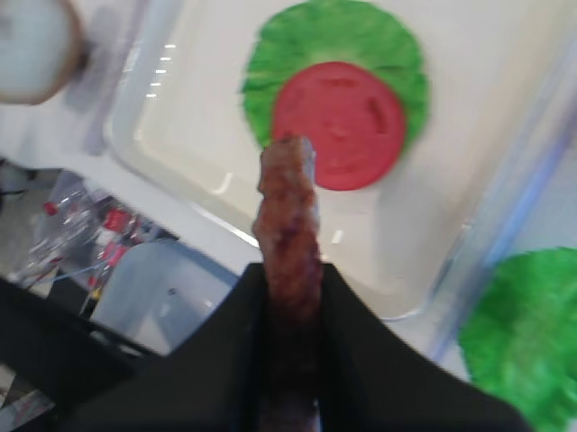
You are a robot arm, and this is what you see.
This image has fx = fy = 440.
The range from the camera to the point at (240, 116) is 0.32 m.
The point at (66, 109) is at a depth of 0.37 m.
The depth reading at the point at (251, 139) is 0.32 m.
